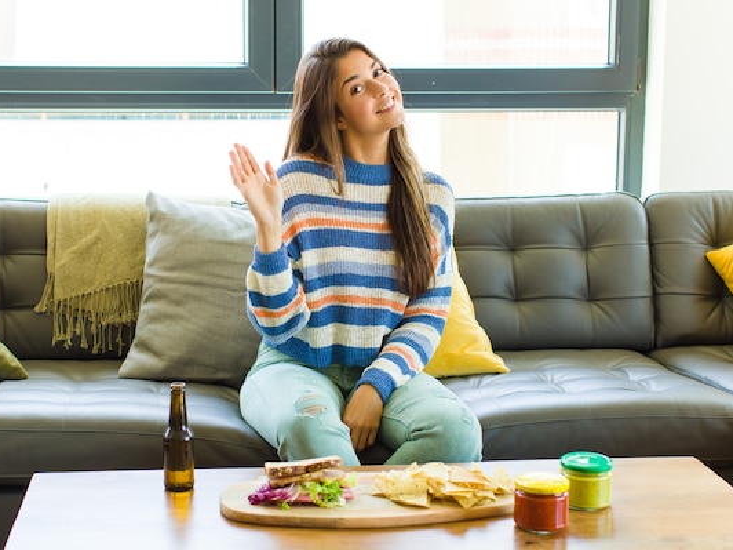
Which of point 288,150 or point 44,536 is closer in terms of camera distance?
point 44,536

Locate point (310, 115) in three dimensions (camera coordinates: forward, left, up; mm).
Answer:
(2395, 124, 354)

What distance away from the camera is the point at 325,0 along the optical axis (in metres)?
3.26

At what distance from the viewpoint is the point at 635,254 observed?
2.95 metres

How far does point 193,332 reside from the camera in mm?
2564

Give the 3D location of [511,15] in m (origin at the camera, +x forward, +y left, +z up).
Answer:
(3.34, -0.45, 0.80)

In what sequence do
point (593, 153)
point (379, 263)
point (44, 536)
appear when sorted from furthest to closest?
point (593, 153), point (379, 263), point (44, 536)

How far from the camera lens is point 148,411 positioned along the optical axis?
7.21 ft

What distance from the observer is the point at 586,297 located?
2.94 meters

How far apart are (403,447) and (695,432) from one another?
0.70 m

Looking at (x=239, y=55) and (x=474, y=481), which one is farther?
(x=239, y=55)

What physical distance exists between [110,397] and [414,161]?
843 mm

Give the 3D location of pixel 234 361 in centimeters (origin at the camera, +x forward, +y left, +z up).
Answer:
(257, 31, -21)

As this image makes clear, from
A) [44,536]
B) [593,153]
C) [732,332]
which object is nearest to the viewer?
[44,536]

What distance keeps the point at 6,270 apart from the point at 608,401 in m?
1.51

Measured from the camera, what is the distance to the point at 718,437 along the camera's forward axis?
7.64 feet

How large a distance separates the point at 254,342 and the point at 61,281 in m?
0.53

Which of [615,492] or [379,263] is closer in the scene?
[615,492]

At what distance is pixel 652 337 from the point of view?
9.66ft

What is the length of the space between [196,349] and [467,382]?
2.12 ft

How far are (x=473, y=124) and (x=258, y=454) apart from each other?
5.16 ft

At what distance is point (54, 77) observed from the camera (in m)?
3.11

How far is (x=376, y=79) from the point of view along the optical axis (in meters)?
2.36
